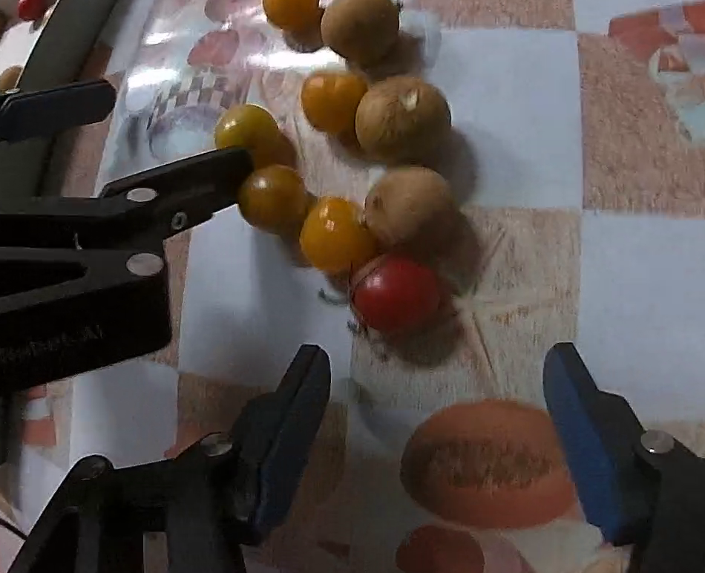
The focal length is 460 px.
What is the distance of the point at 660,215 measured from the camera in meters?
0.111

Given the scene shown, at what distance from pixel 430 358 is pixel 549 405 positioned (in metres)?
0.037

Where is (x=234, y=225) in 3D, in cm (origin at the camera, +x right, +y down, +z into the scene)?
(-4.1, -2.0, 15.3)

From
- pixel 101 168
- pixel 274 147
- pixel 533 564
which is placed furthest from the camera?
pixel 101 168

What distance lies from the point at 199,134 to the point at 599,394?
15.9 cm

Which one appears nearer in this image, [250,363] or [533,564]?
[533,564]

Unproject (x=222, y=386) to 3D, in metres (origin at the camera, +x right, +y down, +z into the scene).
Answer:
(-0.045, 0.034, 0.150)

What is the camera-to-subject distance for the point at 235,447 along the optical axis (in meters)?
0.081

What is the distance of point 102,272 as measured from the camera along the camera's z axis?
77mm

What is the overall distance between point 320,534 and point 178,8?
0.227 m

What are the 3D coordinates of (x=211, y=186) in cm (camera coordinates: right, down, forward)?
(-4.0, -2.6, 12.0)

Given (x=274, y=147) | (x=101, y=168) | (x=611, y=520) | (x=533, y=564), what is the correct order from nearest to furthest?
(x=611, y=520), (x=533, y=564), (x=274, y=147), (x=101, y=168)

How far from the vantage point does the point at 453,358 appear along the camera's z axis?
0.417ft

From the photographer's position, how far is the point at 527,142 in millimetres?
125

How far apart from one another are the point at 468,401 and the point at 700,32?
15.1 centimetres

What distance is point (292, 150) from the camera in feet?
0.490

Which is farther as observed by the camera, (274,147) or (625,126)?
(274,147)

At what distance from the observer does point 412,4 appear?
0.141m

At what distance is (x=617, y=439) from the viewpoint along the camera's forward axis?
0.240ft

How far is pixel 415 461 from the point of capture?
128 millimetres

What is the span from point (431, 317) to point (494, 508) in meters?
0.061

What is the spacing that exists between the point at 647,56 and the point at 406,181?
0.095m

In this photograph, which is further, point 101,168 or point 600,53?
point 101,168
